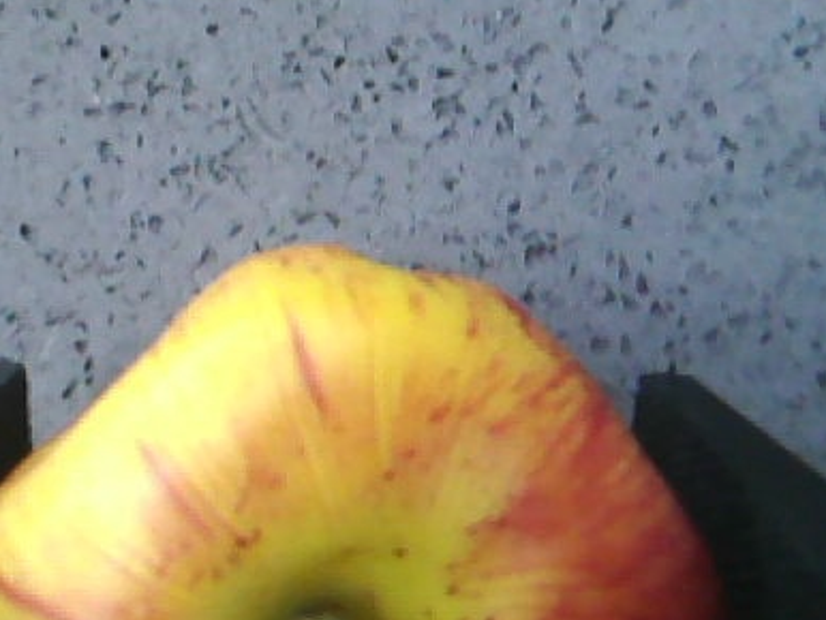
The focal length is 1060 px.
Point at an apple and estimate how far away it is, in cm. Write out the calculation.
Location: (356, 505)
Edges: (1, 487), (666, 487)
Size in pixels = 666 - 1 = 665 px
True size ≈ 5.6 cm
Distance = focal length · true size / size in pixels = 1060 · 5.6 / 665 = 8.9 cm
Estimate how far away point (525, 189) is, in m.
0.16
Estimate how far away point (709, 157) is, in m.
0.17
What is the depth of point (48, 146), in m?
0.15
